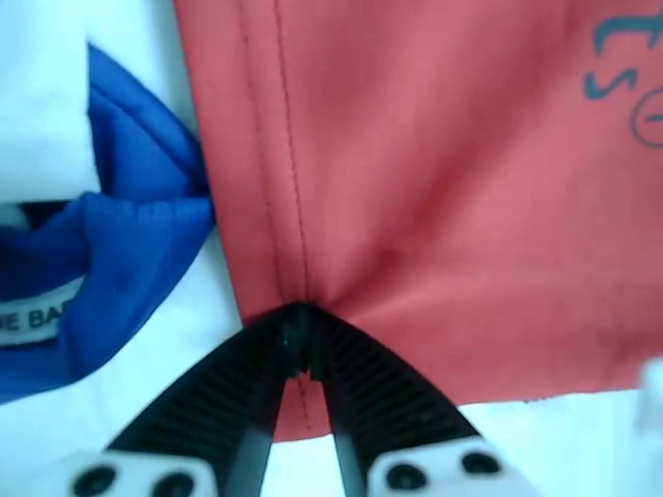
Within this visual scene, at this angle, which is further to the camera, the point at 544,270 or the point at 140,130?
the point at 544,270

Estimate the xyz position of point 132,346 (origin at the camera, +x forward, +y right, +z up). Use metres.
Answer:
(0.127, -0.054, -0.026)

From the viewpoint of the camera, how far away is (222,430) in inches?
3.36

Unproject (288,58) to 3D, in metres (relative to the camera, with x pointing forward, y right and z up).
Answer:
(0.095, -0.009, 0.039)

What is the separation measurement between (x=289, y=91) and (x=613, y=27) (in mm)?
69

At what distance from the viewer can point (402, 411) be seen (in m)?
0.089

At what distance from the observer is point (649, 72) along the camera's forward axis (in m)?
0.103

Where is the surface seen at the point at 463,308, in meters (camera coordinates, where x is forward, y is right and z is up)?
(0.126, 0.035, -0.016)

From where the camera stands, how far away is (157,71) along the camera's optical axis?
3.74 inches

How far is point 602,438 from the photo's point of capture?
148 mm

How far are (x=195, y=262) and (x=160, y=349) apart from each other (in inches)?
1.16

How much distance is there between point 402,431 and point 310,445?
6.9cm

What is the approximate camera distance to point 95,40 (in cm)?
9.2

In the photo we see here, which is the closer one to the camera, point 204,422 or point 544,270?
point 204,422

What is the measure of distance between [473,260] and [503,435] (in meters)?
0.064

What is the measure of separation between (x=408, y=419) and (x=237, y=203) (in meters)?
0.058

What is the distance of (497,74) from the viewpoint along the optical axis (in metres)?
0.101

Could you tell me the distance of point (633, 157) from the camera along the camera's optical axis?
0.365 feet

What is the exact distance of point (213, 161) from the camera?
10.1 centimetres

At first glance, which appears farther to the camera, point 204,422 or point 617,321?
point 617,321

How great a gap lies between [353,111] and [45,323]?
79 mm
